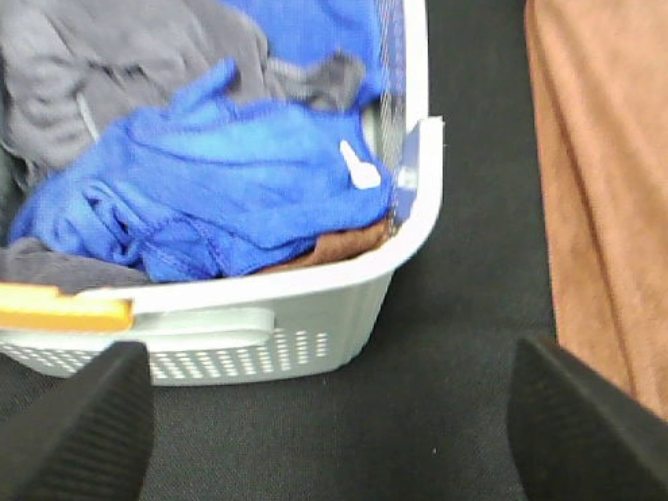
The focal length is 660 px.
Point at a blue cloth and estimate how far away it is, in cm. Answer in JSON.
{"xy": [205, 187], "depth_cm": 38.7}
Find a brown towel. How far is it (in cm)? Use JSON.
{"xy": [647, 35], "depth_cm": 56.8}
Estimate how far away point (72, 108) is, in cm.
44.3
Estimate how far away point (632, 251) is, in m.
0.471
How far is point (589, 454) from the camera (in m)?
0.091
